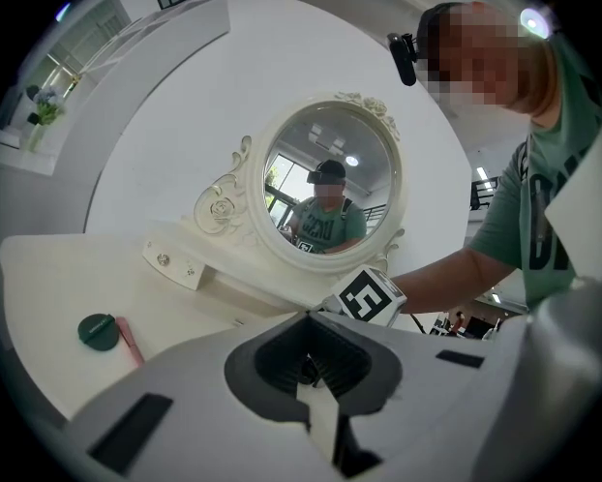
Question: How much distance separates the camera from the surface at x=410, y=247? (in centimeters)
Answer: around 49.5 centimeters

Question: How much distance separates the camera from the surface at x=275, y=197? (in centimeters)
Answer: around 42.8 centimeters

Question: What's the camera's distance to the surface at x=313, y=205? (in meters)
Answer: around 0.453 meters

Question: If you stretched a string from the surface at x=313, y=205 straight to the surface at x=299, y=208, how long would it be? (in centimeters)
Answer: around 4.5 centimeters

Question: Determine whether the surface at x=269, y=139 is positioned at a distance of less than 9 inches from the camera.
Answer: no

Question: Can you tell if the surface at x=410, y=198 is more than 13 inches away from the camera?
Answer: yes

